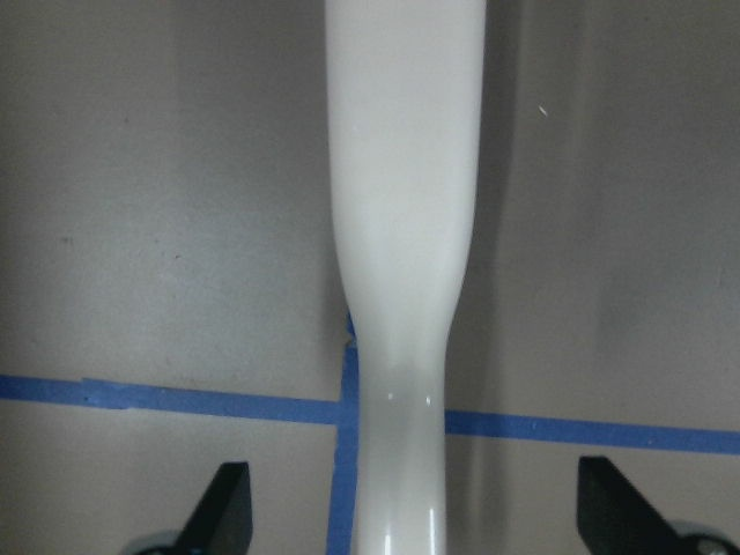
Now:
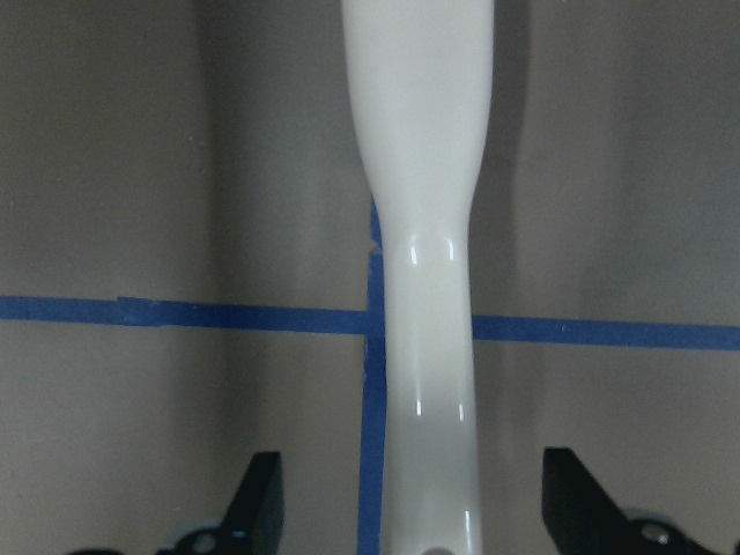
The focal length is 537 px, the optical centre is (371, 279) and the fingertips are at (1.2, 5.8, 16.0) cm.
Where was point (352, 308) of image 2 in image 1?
[324, 398]
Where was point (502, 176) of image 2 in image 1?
[481, 277]
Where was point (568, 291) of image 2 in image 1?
[543, 391]
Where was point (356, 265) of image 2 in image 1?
[331, 357]
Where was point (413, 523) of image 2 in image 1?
out of view
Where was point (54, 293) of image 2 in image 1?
[16, 371]
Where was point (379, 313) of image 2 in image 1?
[353, 406]
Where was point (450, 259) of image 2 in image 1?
[427, 373]
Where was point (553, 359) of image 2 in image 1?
[522, 455]
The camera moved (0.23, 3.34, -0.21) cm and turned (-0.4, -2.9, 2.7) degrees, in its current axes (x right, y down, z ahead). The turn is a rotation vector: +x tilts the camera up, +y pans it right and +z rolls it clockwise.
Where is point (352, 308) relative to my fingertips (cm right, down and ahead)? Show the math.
Same point in image 1: (324, 398)
Lens distortion: small
Without the rotation = (324, 398) rotated by (0.4, 2.9, -2.7) degrees = (357, 395)
Shift in y = 395 - 308 = 87 px
Pixels from centre = 395 - 279 = 116 px
Depth = (focal length * move down - pixels from centre * move ahead) / shift = (537 * 3.34 - 116 * (-0.21)) / 87 = (1793.58 - (-24.36)) / 87 = 1817.94 / 87 = 20.9 cm
Right of the camera = (x - centre x) * depth / focal length = (352 - 371) * 20.9 / 537 = -0.7 cm
Down from the camera = (y - centre y) * depth / focal length = (308 - 279) * 20.9 / 537 = 1.1 cm
From the fingertips = (right, down, depth) - fingertips = (-0.7, 1.1, 20.9) - (1.2, 5.8, 16.0) = (-1.9, -4.7, 4.9) cm
Between the fingers? no
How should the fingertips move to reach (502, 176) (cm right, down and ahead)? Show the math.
Same point in image 1: (481, 277)
Lens distortion: small
Without the rotation = (481, 277) rotated by (0.4, 2.9, -2.7) degrees = (509, 267)
Shift in y = 267 - 176 = 91 px
Pixels from centre = 267 - 279 = -12 px
Depth = (focal length * move down - pixels from centre * move ahead) / shift = (537 * 3.34 - (-12) * (-0.21)) / 91 = (1793.58 - 2.52) / 91 = 1791.06 / 91 = 19.7 cm
Right of the camera = (x - centre x) * depth / focal length = (502 - 371) * 19.7 / 537 = 4.8 cm
Down from the camera = (y - centre y) * depth / focal length = (176 - 279) * 19.7 / 537 = -3.8 cm
From the fingertips = (right, down, depth) - fingertips = (4.8, -3.8, 19.7) - (1.2, 5.8, 16.0) = (3.6, -9.6, 3.7) cm
Between the fingers? no
